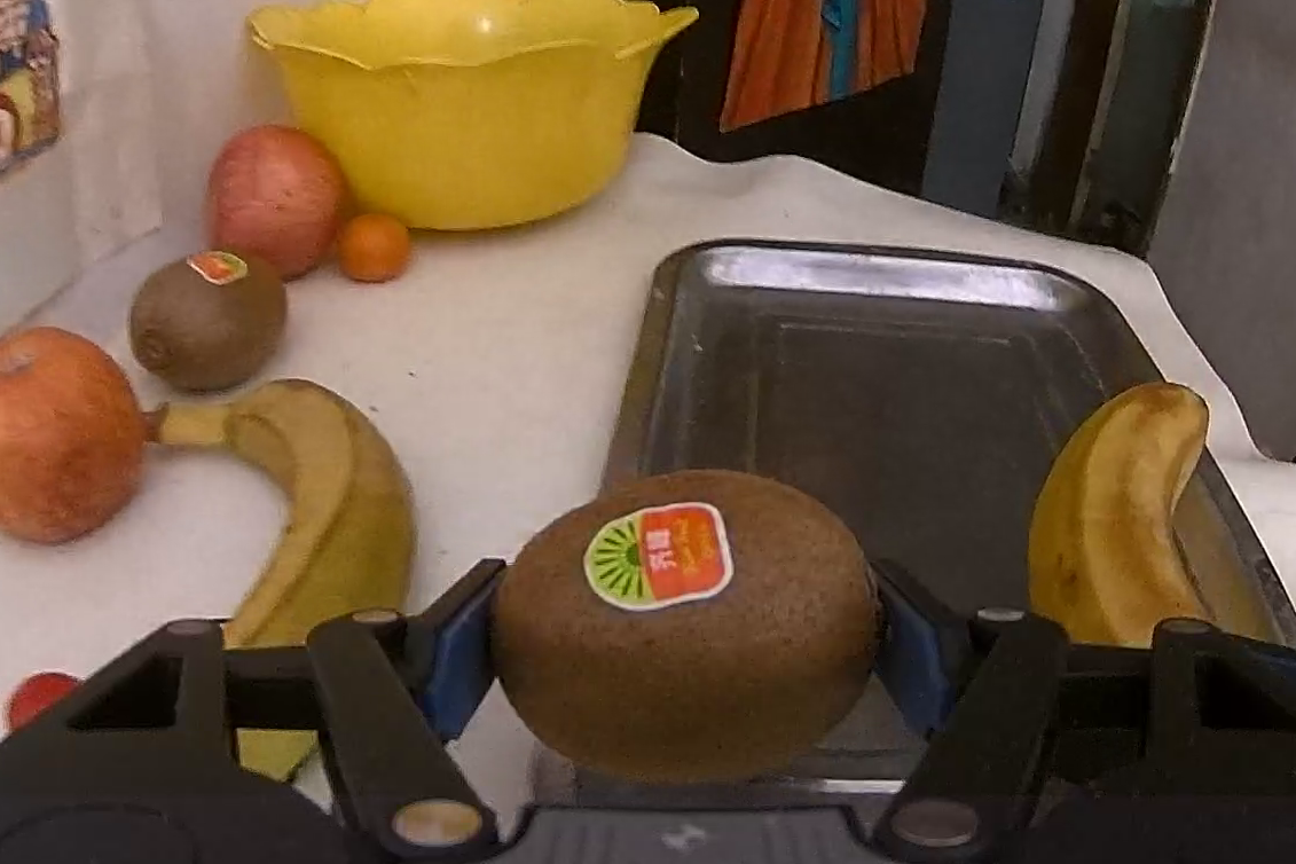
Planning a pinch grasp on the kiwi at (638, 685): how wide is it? About 5.6 cm.
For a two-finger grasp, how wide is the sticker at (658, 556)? About 2.0 cm.
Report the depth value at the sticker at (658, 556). About 11.5 cm.
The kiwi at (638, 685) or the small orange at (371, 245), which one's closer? The kiwi.
